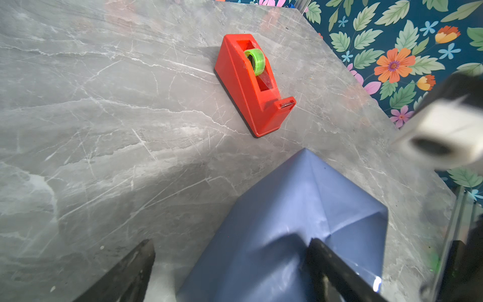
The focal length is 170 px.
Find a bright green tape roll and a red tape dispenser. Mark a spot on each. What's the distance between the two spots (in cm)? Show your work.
Bright green tape roll: pixel (253, 53), depth ≈ 25.7 cm
Red tape dispenser: pixel (244, 72), depth ≈ 26.2 cm
Difference in the image plane ≈ 2.9 cm
Depth difference = 26.2 - 25.7 = 0.5 cm
Straight-line distance = √(difference in the image plane² + depth difference²) = √(2.9² + 0.5²) = 2.9 cm
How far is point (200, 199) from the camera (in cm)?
21.6
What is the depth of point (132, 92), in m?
0.246
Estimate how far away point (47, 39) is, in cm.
23.5
